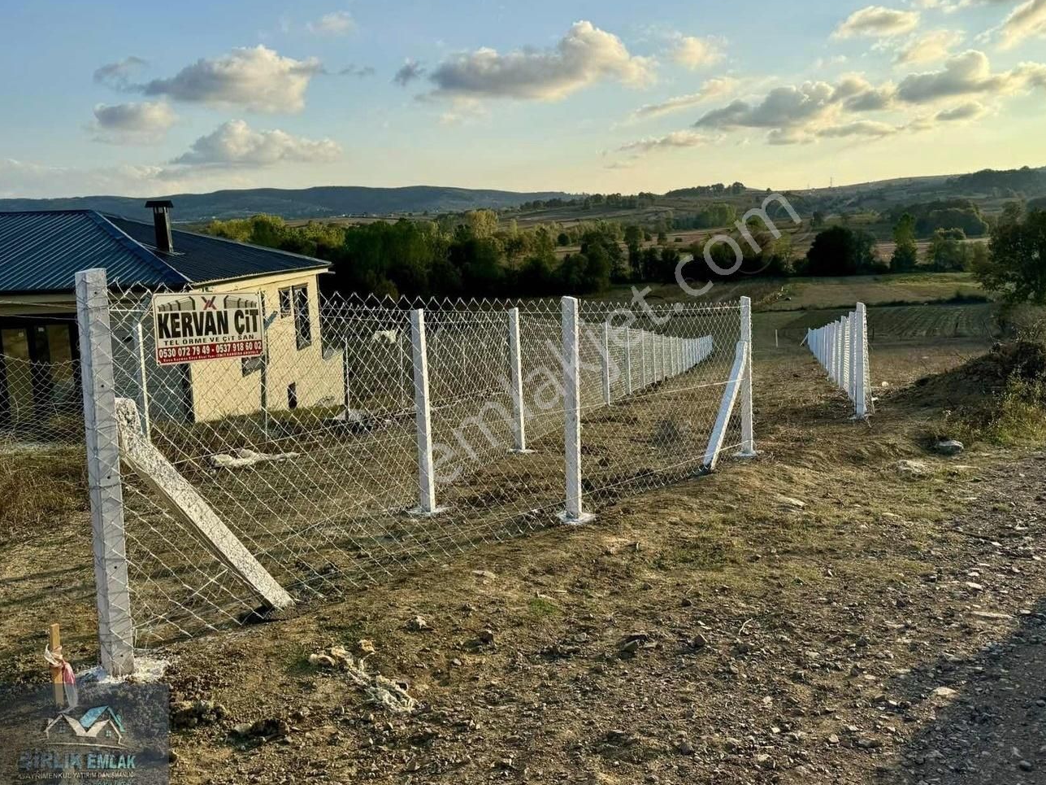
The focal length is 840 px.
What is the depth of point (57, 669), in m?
3.166
